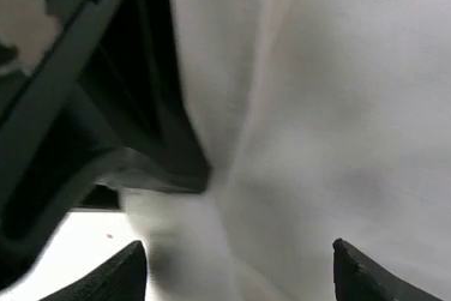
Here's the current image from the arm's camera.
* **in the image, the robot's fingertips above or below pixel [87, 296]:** Above.
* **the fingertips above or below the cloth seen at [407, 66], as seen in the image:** Below.
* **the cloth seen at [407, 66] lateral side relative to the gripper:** Right.
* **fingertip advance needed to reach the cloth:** 4 centimetres.
